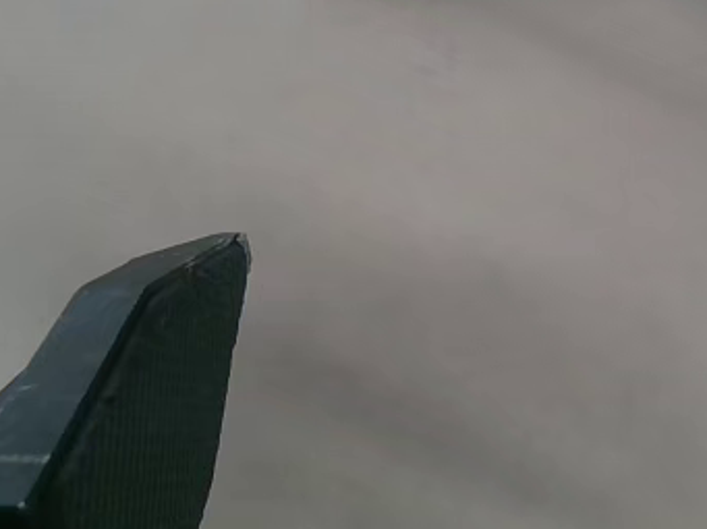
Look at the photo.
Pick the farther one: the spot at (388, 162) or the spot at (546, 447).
the spot at (388, 162)
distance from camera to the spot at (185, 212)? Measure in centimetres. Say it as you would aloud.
nineteen centimetres
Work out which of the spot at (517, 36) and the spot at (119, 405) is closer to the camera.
the spot at (119, 405)
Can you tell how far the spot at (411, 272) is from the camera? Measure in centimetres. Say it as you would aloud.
eighteen centimetres
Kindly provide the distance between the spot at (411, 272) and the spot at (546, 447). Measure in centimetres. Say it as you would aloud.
five centimetres
